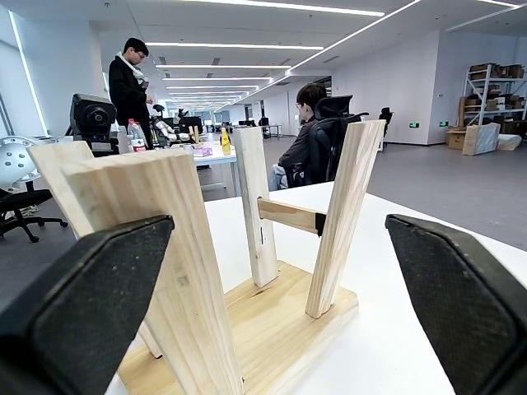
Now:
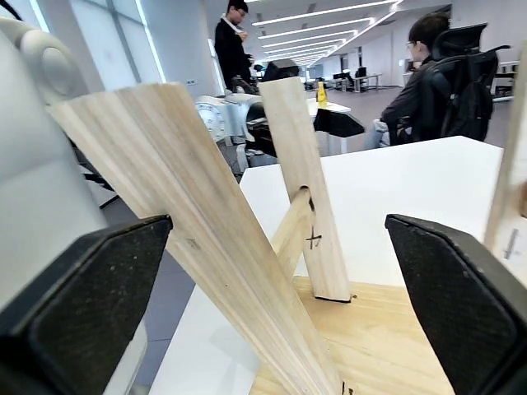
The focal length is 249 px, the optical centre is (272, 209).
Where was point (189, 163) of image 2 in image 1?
moved
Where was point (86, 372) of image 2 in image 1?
on the gripper
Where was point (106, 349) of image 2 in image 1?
on the gripper
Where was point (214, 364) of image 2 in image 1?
out of view
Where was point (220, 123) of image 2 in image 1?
hidden
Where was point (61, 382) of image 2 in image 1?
on the gripper
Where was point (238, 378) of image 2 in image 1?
out of view
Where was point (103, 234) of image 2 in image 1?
on the gripper
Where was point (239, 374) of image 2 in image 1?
out of view
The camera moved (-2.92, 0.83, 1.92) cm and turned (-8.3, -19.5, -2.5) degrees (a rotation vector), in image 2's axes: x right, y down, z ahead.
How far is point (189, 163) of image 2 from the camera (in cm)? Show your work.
In image 1: it moved, so can't triangulate
Estimated depth ≈ 9.9 cm
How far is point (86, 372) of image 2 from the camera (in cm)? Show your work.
In image 1: it moves with the camera, so can't triangulate
Estimated depth ≈ 6.4 cm
